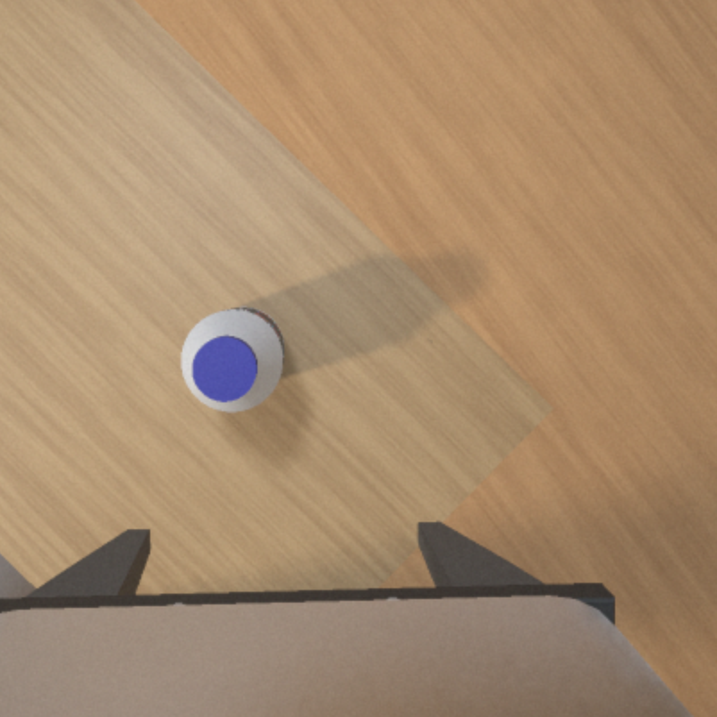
Centering the claw on the bottle means moving it 22 millimetres left and 13 millimetres up.
Compared with the fingertips, the spot at pixel (574, 129) sits off to the side by 193 millimetres right.
Before approaching the spot at pixel (337, 562), the arm must first move 37 millimetres right and 144 millimetres down.
Projected onto the approach axis, the distance from the fingertips to the bottle comes to 170 millimetres.
